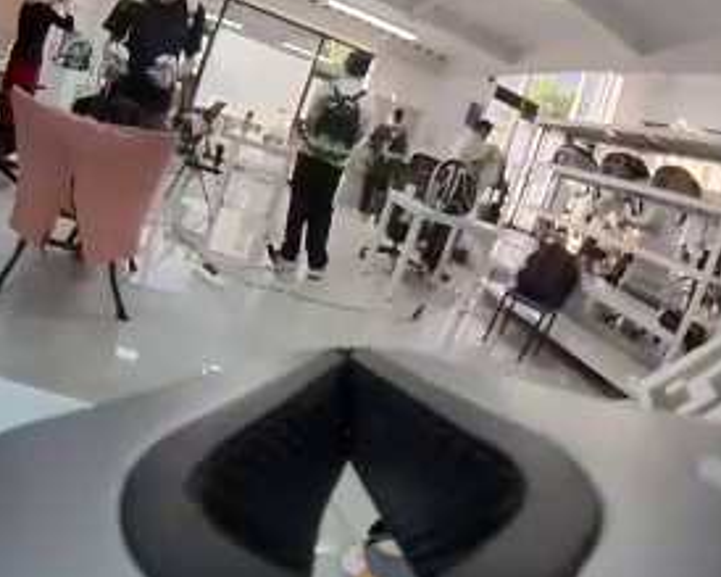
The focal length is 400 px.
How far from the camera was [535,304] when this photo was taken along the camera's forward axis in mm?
2845

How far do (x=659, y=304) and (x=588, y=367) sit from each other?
0.932 metres

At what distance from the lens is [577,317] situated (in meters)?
3.474

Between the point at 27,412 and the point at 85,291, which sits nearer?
the point at 27,412

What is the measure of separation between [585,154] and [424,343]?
233.5cm

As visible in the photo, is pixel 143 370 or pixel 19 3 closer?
pixel 143 370

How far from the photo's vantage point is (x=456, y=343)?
9.102ft

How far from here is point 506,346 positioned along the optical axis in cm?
302.9

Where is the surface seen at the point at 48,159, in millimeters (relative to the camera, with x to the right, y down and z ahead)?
(-1079, -377, 1092)

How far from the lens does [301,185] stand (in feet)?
8.551

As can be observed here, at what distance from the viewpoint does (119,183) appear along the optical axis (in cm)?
124.6

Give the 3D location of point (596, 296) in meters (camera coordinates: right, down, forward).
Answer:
(1.883, 0.147, 3.059)

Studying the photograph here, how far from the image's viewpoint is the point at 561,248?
116.76 inches

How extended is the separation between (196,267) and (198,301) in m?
0.361

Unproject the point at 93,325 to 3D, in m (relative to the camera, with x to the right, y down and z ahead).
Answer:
(-1.062, 0.205, 1.461)

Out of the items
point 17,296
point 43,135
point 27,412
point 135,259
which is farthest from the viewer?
point 135,259

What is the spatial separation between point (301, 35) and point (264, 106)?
100.3 centimetres

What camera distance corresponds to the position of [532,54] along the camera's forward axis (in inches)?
147.96

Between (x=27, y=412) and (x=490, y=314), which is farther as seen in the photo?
(x=490, y=314)

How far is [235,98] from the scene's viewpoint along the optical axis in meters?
4.201

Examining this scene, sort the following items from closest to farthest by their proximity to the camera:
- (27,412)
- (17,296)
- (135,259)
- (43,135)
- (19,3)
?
(27,412), (43,135), (17,296), (135,259), (19,3)

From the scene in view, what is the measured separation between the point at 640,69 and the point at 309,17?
146.53 inches

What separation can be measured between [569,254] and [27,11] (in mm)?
4532
